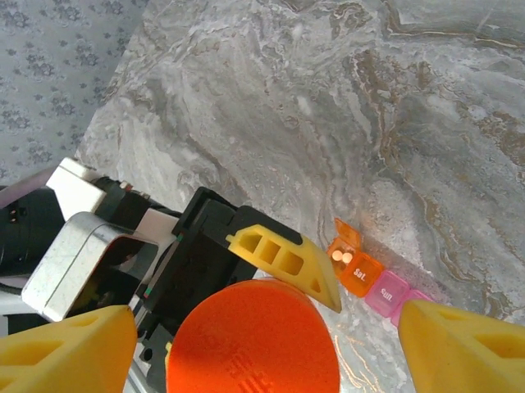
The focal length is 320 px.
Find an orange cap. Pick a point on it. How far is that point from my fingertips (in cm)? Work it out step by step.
Where the fingertips would meet: at (267, 317), depth ≈ 9.3 cm
Orange cap: at (256, 337), depth ≈ 10.0 cm
Forward = object depth − fingertip depth = 10.0 − 9.3 = 0.7 cm
Right of the fingertips ≈ -0.3 cm
Down from the fingertips ≈ 0.9 cm
Total distance = √(forward² + right² + down²) = √(0.7² + (-0.3)² + 0.9²) = 1.2 cm
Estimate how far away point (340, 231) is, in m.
0.32
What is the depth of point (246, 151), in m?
0.44
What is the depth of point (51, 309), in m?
0.14
